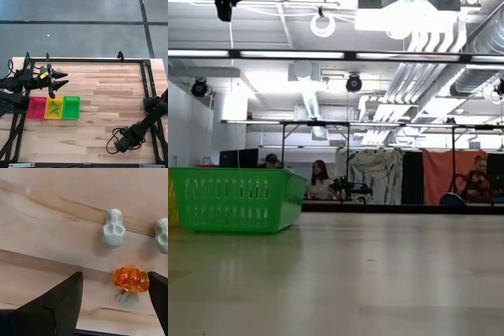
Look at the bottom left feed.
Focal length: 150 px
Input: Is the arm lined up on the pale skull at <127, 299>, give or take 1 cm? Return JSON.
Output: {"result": false}
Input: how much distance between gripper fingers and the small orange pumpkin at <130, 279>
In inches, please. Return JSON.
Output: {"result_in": 0.6}
